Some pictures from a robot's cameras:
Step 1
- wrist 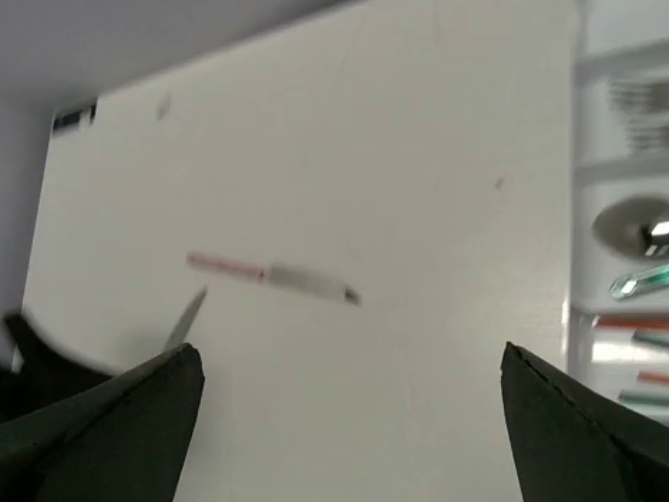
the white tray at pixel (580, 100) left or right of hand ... Right
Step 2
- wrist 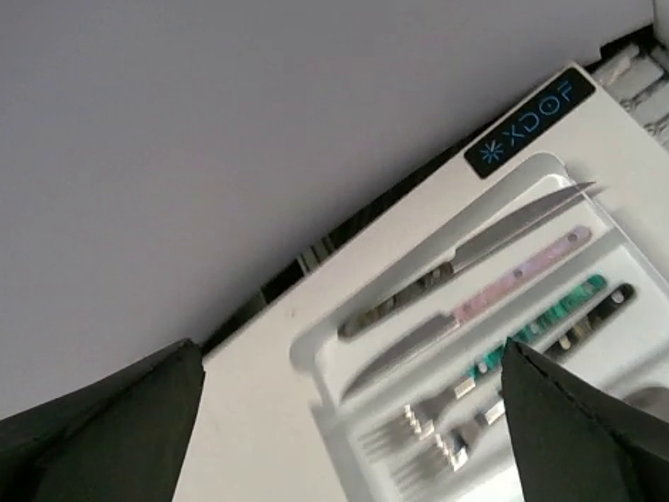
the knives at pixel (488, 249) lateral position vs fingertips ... Right by 92 millimeters
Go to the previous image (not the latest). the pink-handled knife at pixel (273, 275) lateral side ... Left
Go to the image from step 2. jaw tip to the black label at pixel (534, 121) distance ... 352 millimeters
